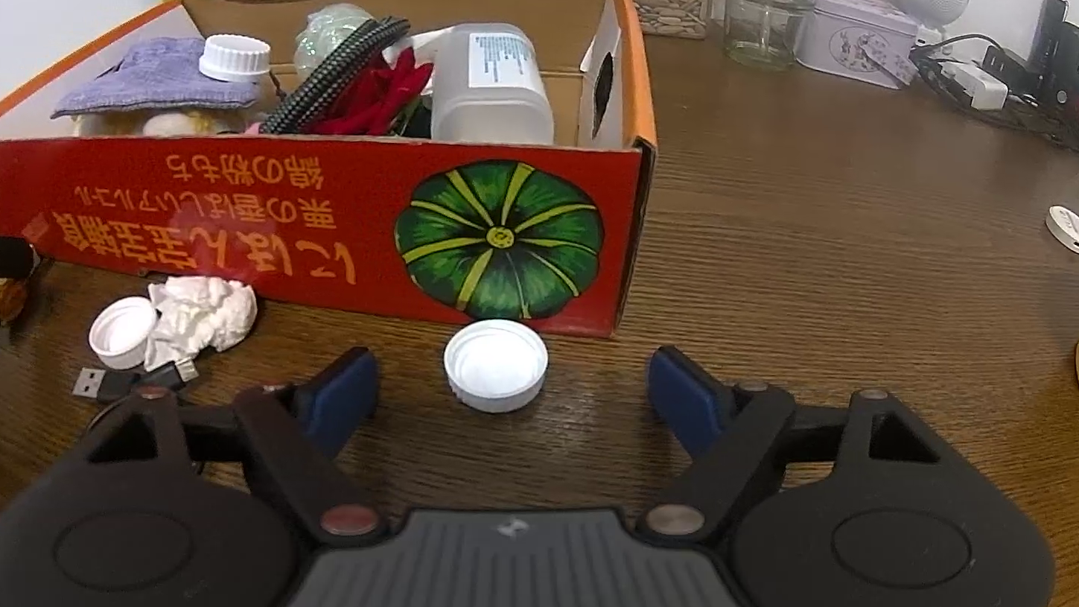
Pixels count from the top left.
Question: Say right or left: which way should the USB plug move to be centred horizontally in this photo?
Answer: right

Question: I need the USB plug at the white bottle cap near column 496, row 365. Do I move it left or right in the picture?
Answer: right

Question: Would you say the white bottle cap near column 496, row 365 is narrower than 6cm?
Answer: Yep

